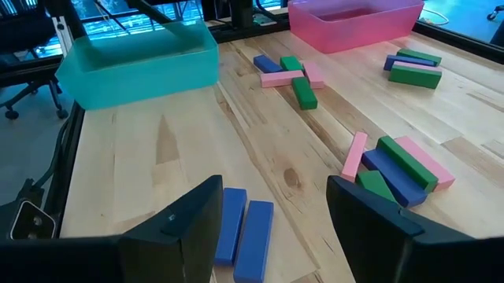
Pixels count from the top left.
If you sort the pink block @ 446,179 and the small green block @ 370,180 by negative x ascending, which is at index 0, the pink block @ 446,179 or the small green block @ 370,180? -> The pink block
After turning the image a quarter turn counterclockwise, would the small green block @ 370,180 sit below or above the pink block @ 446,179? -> Below
